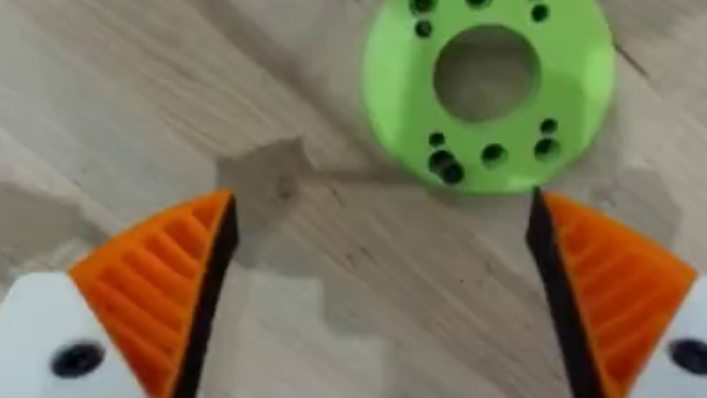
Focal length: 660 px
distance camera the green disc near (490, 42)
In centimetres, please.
24.4 centimetres.
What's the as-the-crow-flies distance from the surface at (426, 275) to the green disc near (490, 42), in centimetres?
9.8 centimetres.
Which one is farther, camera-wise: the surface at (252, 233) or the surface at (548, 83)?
The surface at (252, 233).
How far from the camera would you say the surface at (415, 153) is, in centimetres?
24.2 centimetres.
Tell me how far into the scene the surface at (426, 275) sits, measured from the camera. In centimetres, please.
27.5 centimetres.
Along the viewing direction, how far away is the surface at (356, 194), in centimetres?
26.7 centimetres.
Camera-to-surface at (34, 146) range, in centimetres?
27.2 centimetres.
